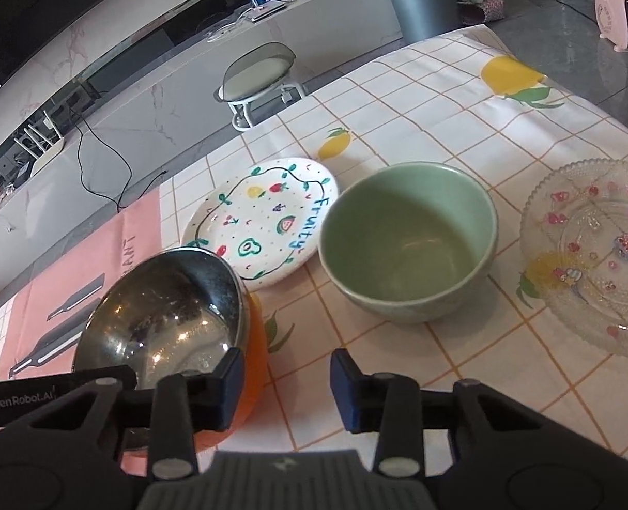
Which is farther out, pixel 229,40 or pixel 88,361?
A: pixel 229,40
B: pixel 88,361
A
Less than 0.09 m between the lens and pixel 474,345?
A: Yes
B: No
B
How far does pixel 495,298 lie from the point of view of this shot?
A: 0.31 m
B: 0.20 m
B
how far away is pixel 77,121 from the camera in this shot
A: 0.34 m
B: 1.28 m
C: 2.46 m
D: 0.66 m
B
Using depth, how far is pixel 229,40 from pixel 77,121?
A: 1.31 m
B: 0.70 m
B
